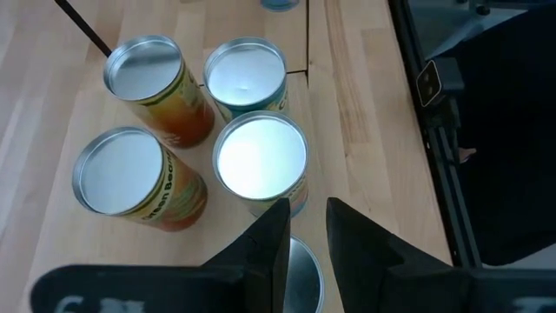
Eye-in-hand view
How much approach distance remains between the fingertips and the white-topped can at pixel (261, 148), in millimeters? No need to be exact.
98 millimeters.
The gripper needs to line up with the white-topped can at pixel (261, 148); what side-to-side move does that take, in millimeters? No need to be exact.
Left: 24 millimeters.
